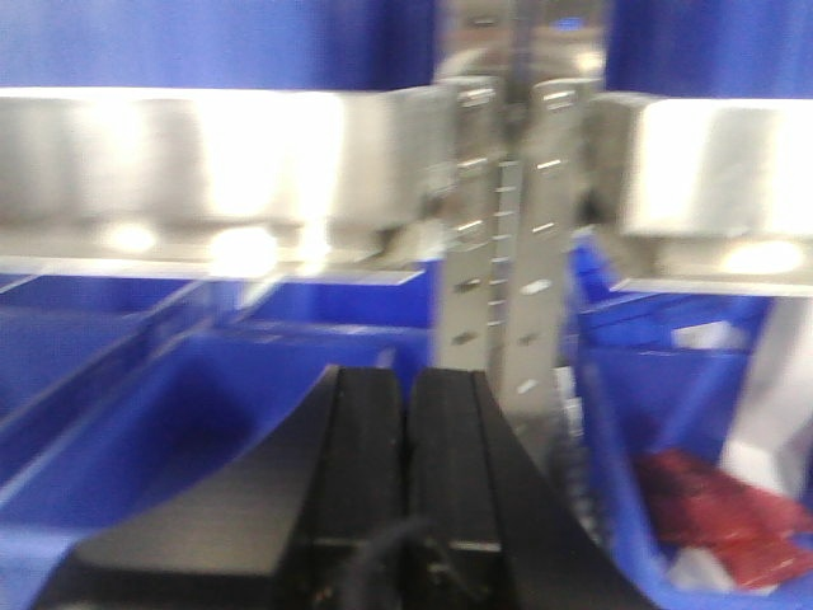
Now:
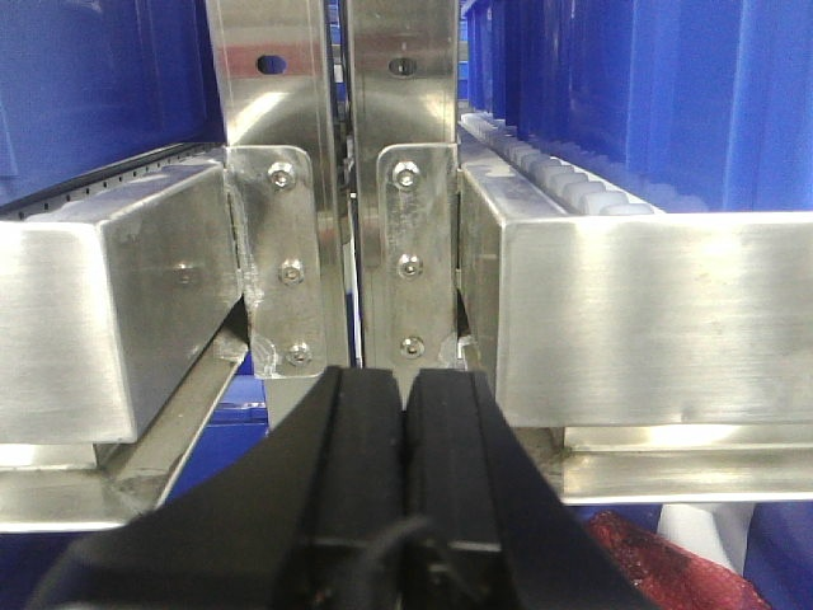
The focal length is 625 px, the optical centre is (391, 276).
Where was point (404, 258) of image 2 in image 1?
[548, 163]
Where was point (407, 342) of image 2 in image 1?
[548, 224]
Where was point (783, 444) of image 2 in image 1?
out of view
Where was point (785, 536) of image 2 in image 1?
out of view
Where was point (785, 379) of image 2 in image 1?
out of view
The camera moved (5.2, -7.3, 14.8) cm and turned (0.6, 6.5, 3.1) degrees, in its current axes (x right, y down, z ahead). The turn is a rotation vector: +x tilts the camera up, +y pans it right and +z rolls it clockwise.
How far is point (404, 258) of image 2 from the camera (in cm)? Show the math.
Match in image 1: (548, 163)
Lens distortion: small
Corrected for the turn = (548, 163) rotated by (-0.6, -6.5, -3.1) degrees = (468, 166)
Shift in y = 166 - 258 = -92 px
Pixels from centre = 166 - 276 = -110 px
Depth = (focal length * move down - pixels from centre * move ahead) / shift = (625 * (-7.3) - (-110) * 14.8) / (-92) = (-4562.5 - (-1628)) / (-92) = -2934.5 / (-92) = 31.9 cm
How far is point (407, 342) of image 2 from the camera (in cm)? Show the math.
Match in image 1: (548, 224)
Lens distortion: small
Corrected for the turn = (548, 224) rotated by (-0.6, -6.5, -3.1) degrees = (472, 225)
Shift in y = 225 - 342 = -117 px
Pixels from centre = 225 - 276 = -51 px
Depth = (focal length * move down - pixels from centre * move ahead) / shift = (625 * (-7.3) - (-51) * 14.8) / (-117) = (-4562.5 - (-754.8)) / (-117) = -3807.7 / (-117) = 32.5 cm
